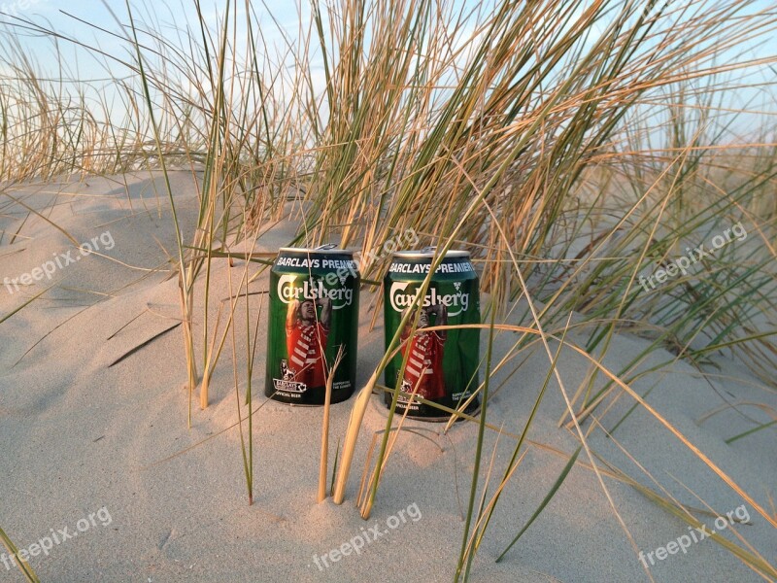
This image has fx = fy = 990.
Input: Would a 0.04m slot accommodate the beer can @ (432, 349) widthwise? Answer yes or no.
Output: No
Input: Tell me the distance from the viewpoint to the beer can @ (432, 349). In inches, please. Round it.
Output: Depth: 27in.
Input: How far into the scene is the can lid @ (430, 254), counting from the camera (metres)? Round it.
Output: I'd estimate 0.67m.
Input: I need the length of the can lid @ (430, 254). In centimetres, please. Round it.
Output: It measures roughly 5cm.
